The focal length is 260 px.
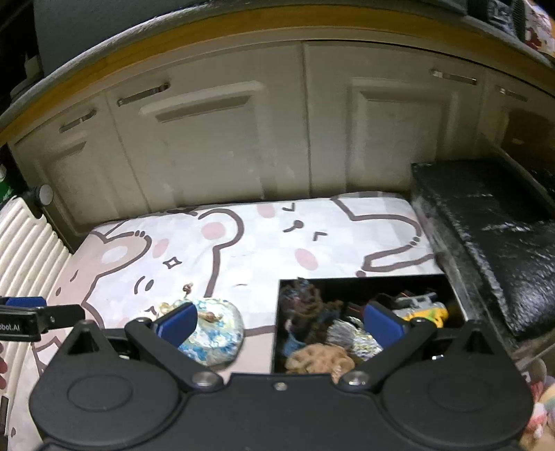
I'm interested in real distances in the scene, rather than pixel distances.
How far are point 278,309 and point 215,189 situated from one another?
1.048ft

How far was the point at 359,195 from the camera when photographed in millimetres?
473

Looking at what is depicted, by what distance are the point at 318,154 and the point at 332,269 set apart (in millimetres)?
208

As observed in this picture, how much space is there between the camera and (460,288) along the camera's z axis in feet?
0.956

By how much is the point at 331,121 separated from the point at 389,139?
11.3 cm

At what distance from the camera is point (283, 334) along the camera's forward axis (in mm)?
241

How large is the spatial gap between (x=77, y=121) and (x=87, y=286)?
322 millimetres

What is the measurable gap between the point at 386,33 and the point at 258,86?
0.219 metres

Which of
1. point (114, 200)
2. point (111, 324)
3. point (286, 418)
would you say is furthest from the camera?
point (114, 200)

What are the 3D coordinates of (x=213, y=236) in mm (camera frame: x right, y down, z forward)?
(-120, -7, 435)

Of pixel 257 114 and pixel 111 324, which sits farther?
pixel 257 114

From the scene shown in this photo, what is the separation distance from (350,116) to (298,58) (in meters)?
0.132

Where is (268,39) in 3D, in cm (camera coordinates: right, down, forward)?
(-2.1, -28.6, 28.6)

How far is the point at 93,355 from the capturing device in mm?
53

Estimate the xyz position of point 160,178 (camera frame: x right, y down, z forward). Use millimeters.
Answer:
(-245, -122, 462)

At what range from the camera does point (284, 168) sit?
45.9 centimetres

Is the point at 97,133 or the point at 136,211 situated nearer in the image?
the point at 97,133

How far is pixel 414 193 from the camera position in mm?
434

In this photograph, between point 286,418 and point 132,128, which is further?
point 132,128

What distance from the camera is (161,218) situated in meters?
0.487

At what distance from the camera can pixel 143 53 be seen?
26.7cm

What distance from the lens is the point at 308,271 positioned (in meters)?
0.366

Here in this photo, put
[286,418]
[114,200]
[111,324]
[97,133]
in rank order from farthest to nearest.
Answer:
[114,200]
[97,133]
[111,324]
[286,418]
